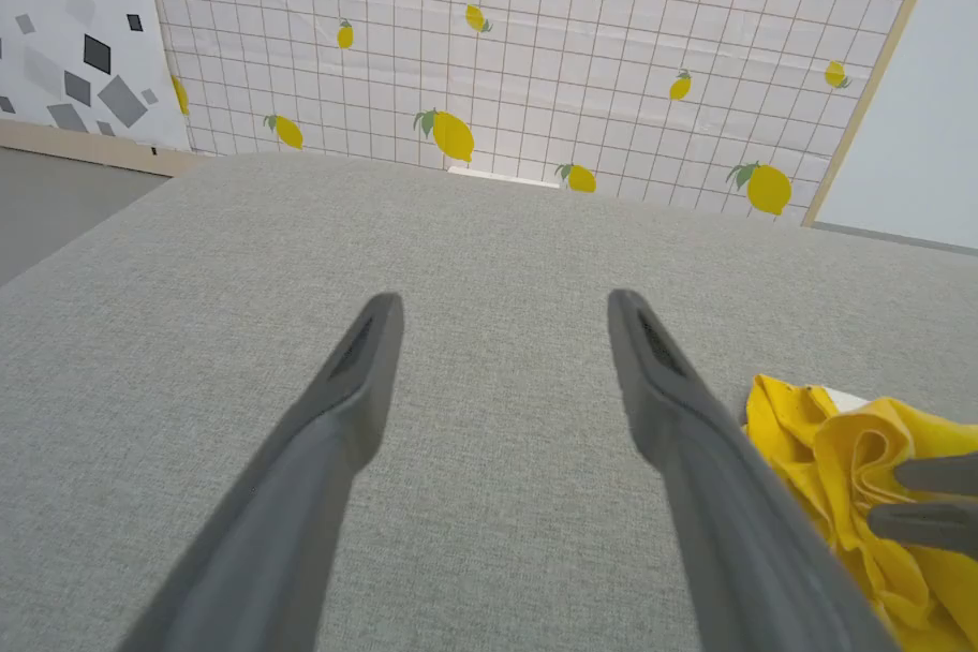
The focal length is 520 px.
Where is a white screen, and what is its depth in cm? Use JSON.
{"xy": [553, 44], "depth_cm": 87.5}
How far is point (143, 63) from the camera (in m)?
1.021
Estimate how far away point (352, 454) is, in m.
0.081
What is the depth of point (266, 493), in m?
0.064
